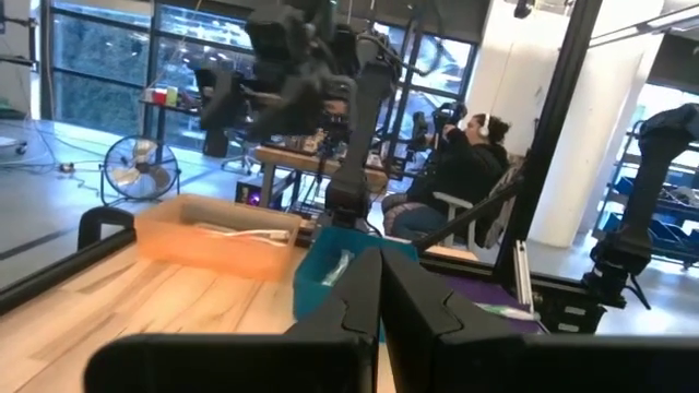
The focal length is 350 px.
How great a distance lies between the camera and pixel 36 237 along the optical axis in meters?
2.252

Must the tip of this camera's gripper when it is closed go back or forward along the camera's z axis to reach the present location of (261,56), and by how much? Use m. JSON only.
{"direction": "forward", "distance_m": 0.263}

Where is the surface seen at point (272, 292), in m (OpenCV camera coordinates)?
(-0.125, 0.145, 0.558)

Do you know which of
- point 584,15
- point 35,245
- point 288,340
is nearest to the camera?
point 288,340

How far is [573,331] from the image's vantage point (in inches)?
30.70

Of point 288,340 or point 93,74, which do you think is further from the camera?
point 93,74

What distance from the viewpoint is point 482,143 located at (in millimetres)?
2314

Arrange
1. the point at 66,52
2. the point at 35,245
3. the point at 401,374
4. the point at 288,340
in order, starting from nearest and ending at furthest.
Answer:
the point at 288,340, the point at 401,374, the point at 35,245, the point at 66,52

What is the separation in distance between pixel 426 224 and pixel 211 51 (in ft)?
12.235

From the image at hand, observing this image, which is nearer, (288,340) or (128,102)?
(288,340)

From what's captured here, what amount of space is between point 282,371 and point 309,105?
1.161ft

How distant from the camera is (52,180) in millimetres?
3235

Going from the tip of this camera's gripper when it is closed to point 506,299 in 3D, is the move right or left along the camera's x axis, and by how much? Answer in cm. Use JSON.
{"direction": "right", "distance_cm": 29.6}

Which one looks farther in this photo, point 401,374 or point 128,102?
point 128,102

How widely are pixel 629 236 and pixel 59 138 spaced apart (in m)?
5.372

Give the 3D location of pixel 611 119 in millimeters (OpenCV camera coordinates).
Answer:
(3104, -964, 4189)

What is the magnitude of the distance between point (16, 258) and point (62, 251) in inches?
8.13

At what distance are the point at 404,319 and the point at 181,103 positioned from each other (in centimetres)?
476.9

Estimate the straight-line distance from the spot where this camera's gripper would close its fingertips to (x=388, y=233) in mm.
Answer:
2168

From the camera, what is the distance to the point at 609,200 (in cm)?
458.8

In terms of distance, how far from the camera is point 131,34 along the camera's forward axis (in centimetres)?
434.3

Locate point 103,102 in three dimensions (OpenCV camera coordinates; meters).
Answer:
(-3.177, -1.253, 4.475)

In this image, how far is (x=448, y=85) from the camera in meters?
4.665

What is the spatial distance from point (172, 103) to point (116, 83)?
3.086 feet

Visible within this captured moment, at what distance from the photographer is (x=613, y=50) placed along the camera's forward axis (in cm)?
410.9

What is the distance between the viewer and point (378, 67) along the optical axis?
2.271 ft

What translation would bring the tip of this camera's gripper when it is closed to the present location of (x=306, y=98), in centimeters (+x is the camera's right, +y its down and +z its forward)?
(-5.7, -12.3, 25.3)
